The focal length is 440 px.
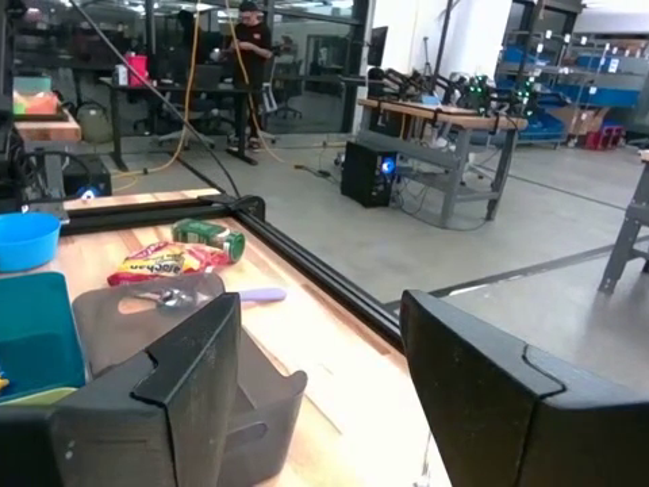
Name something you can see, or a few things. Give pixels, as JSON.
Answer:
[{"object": "blue bowl", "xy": [11, 242]}]

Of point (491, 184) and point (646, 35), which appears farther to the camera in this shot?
point (646, 35)

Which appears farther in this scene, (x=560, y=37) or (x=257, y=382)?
(x=560, y=37)

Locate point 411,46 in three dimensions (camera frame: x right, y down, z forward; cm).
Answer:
(87.9, -200.9, 458.0)

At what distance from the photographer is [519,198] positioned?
14.315ft

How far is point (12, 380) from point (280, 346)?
0.257m

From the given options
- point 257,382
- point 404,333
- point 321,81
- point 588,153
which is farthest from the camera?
point 588,153

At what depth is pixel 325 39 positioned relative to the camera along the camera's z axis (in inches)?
202.65

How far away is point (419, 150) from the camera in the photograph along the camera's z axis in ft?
11.082

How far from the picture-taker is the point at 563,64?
18.563 feet

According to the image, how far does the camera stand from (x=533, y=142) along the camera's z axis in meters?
6.164

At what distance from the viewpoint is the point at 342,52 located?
17.291 ft

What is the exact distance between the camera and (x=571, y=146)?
6280 mm

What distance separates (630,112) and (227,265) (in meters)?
6.752

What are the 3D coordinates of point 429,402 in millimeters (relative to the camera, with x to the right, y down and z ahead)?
(21, 33, 93)

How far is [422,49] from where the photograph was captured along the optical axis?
4589 mm

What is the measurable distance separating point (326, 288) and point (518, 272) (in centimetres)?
253.3

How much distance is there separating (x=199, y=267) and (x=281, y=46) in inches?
191.30
